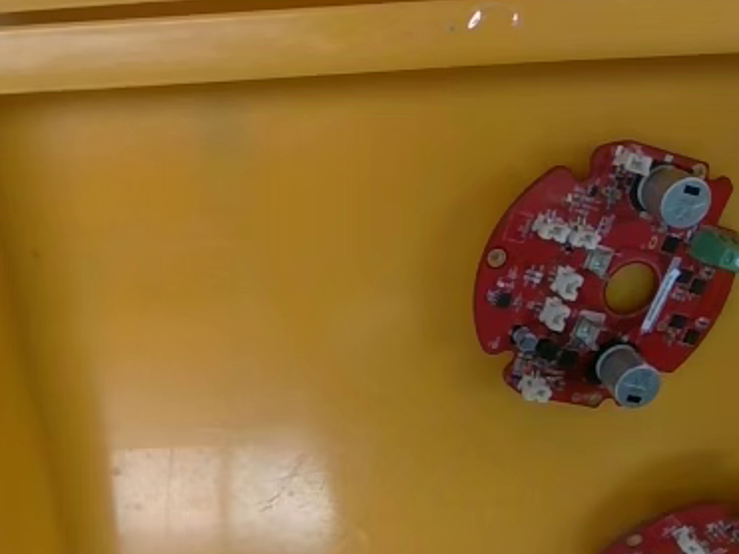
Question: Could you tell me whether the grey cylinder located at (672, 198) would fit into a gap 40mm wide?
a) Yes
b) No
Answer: a) Yes

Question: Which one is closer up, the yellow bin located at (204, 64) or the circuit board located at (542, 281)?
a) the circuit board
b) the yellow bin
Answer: b) the yellow bin

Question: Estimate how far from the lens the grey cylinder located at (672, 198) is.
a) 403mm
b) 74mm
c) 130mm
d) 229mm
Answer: d) 229mm

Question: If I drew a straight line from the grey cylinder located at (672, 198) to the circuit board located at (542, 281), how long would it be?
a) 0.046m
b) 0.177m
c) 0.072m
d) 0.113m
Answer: a) 0.046m

